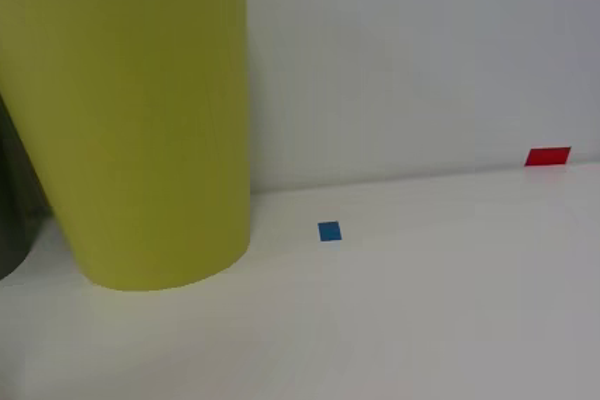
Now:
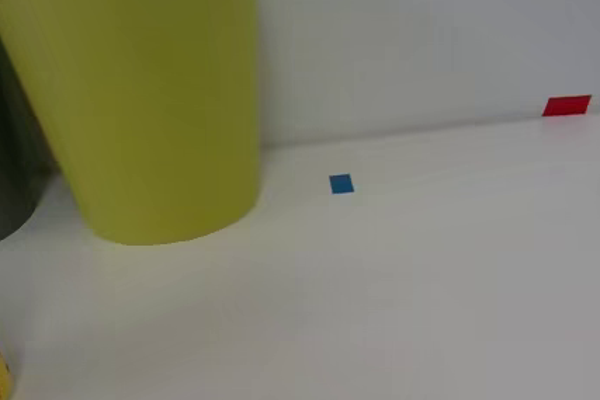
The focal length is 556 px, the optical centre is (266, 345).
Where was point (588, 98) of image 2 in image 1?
[568, 150]
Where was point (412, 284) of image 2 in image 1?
[400, 333]
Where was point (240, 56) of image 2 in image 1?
[233, 111]
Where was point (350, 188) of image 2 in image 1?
[338, 236]
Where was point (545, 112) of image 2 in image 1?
[527, 162]
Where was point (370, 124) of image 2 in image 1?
[359, 170]
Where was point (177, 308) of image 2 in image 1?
[168, 355]
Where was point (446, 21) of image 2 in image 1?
[431, 75]
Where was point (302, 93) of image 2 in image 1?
[293, 141]
